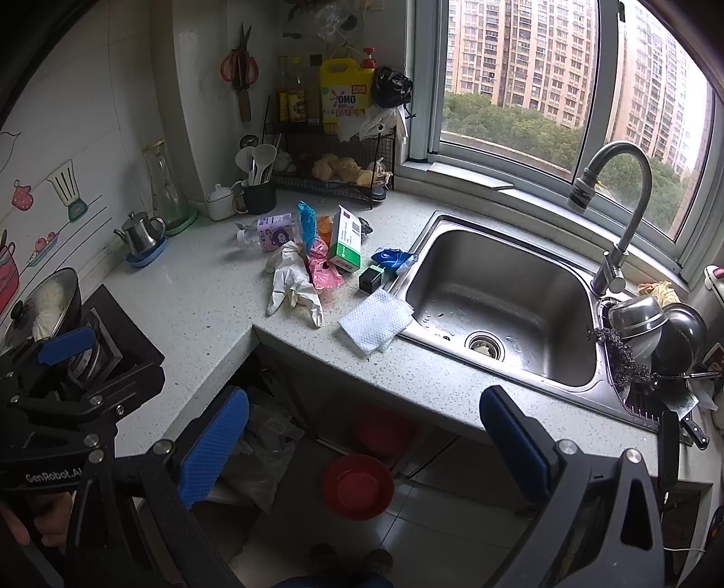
How far off is pixel column 307, row 196 from whoever took this picture? Answer: 697 mm
What is the true 3D distance from pixel column 531, row 107 to pixel column 328, row 272? Answer: 684 mm
Is pixel column 328, row 272 at a shallower depth than pixel column 208, row 394? Yes or no? Answer: No
Depth to pixel column 217, row 130, please. Answer: 535 mm
From the camera, how far is pixel column 510, row 316? Answer: 649 mm
